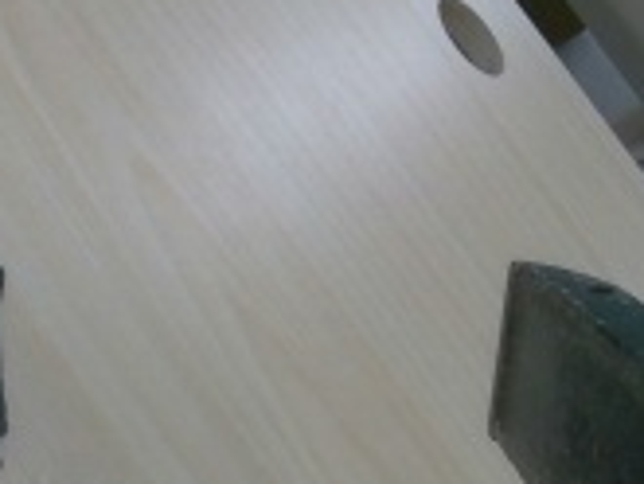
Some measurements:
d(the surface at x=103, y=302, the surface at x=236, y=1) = 15.8 cm.
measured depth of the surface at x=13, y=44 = 24.0 cm.
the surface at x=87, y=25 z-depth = 26.7 cm.
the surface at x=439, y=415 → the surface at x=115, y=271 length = 13.3 cm.
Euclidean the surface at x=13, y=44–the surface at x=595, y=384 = 20.5 cm.
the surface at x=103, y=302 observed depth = 22.2 cm.
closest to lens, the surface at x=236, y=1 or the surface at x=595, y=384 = The surface at x=595, y=384.
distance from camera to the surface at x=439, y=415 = 30.4 cm.
